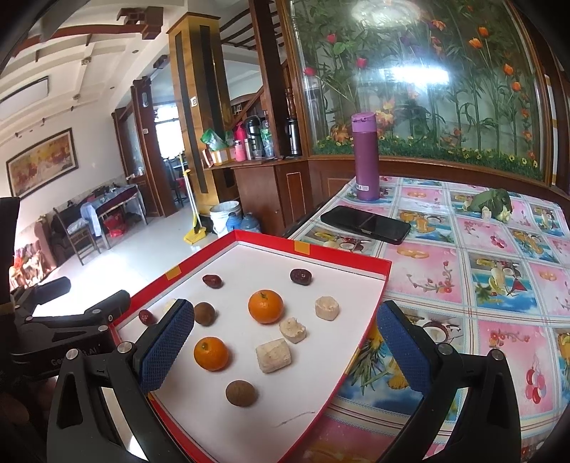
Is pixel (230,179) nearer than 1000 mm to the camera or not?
no
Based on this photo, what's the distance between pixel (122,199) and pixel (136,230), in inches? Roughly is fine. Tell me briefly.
The straight-line distance between pixel (122,199) and pixel (136,230) is 23 in.
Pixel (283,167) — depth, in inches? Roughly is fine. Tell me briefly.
The estimated depth of pixel (283,167) from the camera is 59 in.
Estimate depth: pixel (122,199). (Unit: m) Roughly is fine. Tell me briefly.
From the lens, pixel (122,199) is about 2.80 m away.
